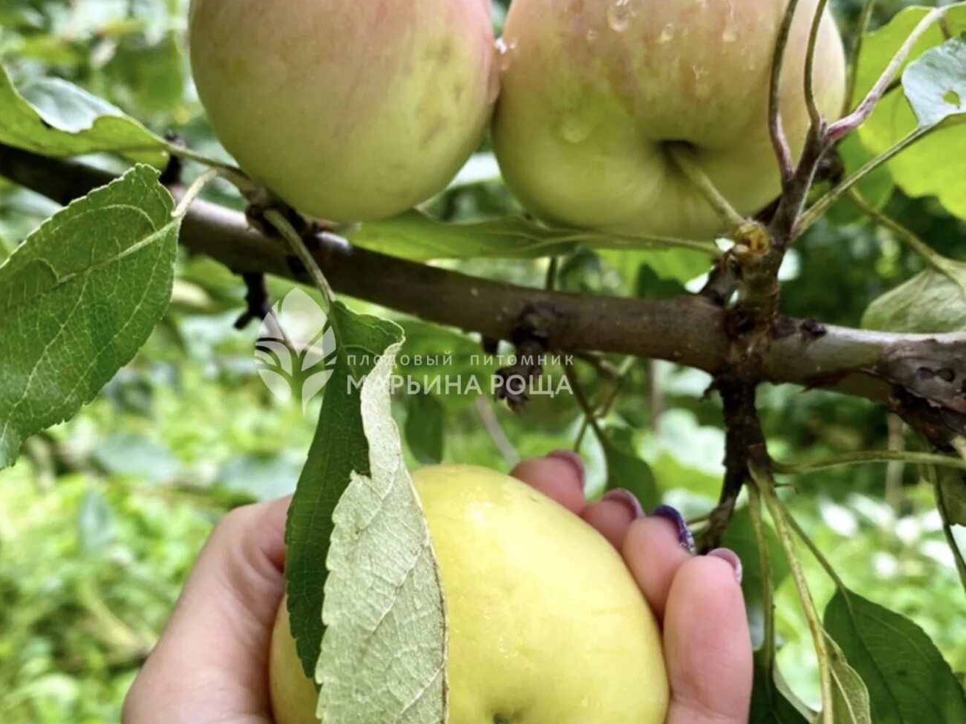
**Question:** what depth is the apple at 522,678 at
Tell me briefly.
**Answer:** The depth of the apple at 522,678 is 0.278 m.

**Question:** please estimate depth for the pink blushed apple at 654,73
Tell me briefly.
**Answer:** The distance between the lens and the pink blushed apple at 654,73 is 0.296 m.

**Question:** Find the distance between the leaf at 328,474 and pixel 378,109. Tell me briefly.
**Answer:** The leaf at 328,474 and pixel 378,109 are 0.070 m apart.

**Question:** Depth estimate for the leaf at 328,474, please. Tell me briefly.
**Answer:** Along the camera's viewing axis, the leaf at 328,474 is 0.275 m out.

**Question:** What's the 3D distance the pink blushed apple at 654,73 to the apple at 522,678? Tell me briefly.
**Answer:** Between the pink blushed apple at 654,73 and the apple at 522,678, the distance is 0.118 m.

